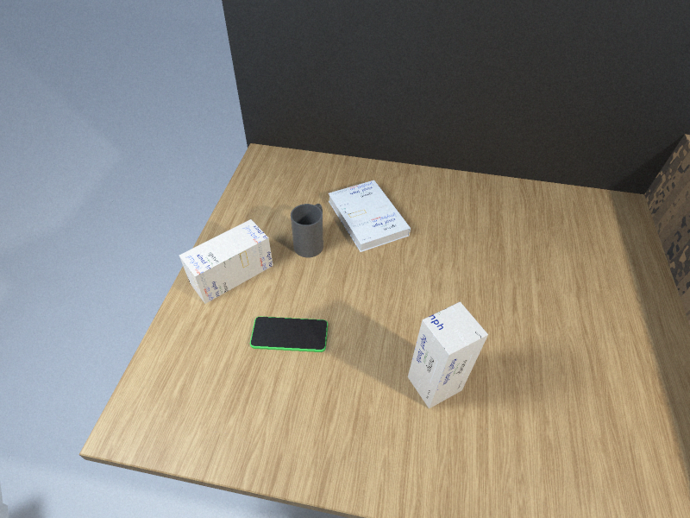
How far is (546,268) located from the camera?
102.9 centimetres

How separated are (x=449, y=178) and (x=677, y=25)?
1.799ft

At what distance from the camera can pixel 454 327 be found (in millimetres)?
697

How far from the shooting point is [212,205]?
2.189 m

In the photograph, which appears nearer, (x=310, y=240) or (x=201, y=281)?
(x=201, y=281)

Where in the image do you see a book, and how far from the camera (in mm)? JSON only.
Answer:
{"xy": [368, 215], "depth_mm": 1092}

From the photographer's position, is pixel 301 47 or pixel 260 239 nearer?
pixel 260 239

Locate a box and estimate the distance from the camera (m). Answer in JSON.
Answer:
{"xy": [445, 353], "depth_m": 0.677}

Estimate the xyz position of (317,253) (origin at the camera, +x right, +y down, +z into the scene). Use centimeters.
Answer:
(-6.1, -1.3, 104.0)

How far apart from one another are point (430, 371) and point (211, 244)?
0.497 meters

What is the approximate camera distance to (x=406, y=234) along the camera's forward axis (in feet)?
3.550

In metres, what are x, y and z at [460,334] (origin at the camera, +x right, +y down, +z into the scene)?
(0.172, 0.113, 0.690)

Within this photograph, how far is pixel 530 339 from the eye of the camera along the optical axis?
2.980 ft

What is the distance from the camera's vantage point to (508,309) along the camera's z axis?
3.131 ft

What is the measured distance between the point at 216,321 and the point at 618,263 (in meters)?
0.889

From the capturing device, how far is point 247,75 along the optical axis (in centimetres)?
115.7

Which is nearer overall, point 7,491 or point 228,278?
point 228,278

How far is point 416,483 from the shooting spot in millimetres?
734

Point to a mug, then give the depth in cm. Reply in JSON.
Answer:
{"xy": [310, 234], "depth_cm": 98.3}

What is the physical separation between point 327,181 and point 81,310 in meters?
1.203
